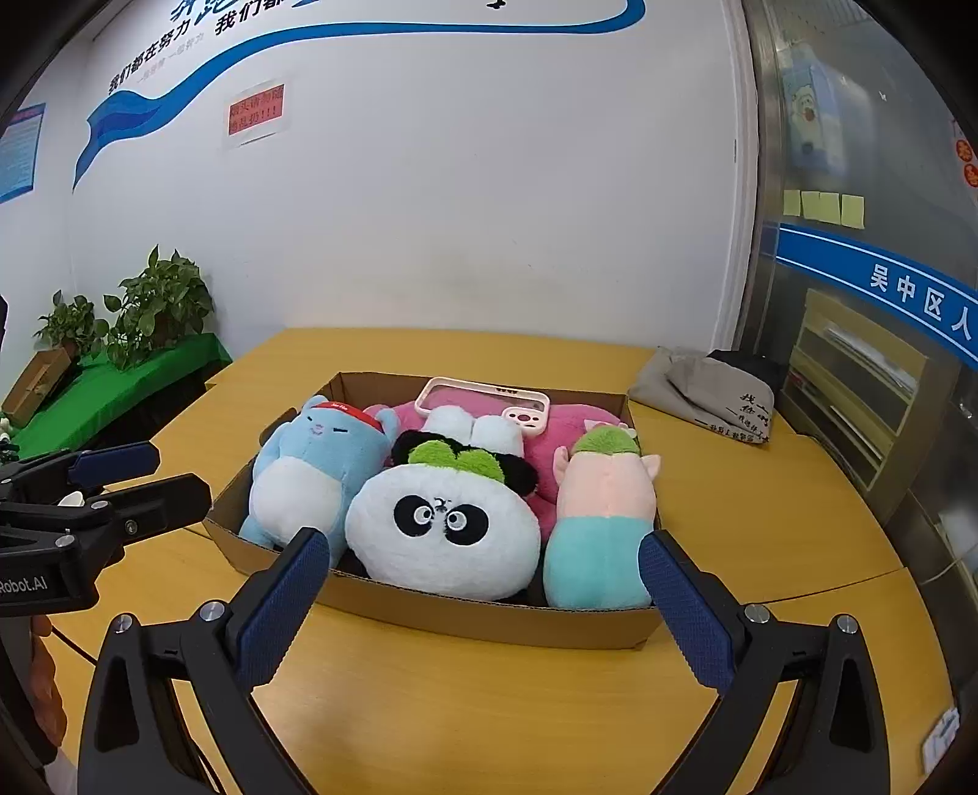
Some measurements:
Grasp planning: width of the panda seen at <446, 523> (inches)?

5.9 inches

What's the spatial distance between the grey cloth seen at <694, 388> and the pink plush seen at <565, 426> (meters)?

0.422 meters

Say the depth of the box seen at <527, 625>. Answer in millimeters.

264 millimeters

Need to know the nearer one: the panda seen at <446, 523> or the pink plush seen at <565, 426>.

The panda

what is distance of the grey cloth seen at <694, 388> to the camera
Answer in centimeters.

65.5 centimeters

